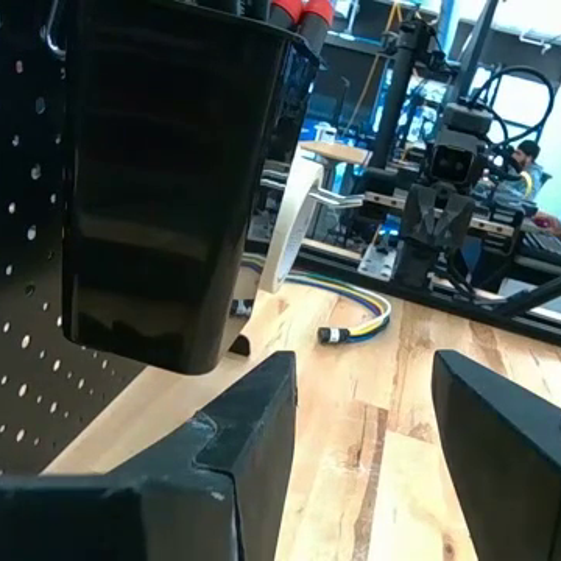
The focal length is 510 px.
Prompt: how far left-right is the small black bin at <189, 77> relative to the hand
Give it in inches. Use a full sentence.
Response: The lateral move that lines the hand up with the small black bin at <189, 77> is 2.2 in to the left.

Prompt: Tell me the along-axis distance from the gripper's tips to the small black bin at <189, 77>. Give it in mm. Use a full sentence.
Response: The axial distance from the jaws to the small black bin at <189, 77> is 82 mm.

